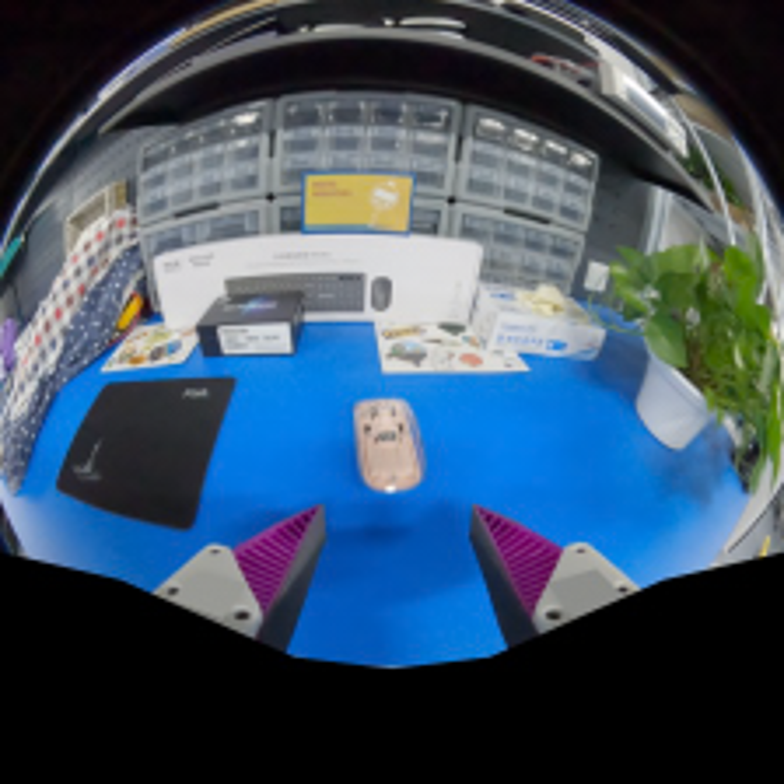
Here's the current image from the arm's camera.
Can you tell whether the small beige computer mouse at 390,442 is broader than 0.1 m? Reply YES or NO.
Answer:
NO
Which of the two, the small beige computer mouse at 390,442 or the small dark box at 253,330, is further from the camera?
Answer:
small dark box
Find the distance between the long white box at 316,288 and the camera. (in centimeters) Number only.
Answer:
43.2
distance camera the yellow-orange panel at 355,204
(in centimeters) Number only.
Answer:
35.8
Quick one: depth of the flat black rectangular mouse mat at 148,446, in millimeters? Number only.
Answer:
248
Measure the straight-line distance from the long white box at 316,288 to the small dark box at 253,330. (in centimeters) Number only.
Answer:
12.0
